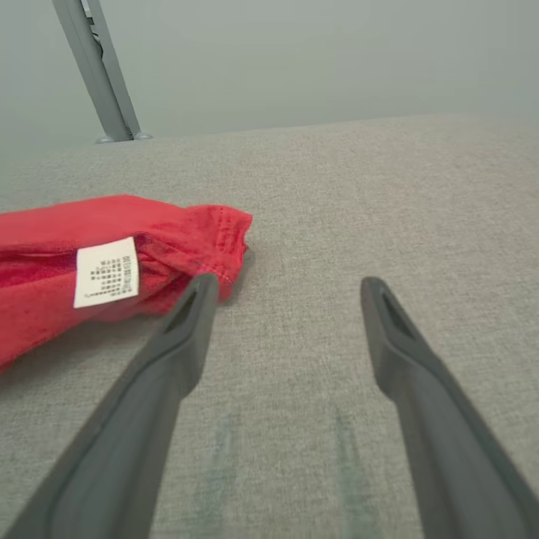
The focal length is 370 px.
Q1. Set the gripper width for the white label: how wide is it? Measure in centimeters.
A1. 2.6 cm

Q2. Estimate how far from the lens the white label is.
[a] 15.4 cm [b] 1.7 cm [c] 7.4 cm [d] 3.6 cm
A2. a

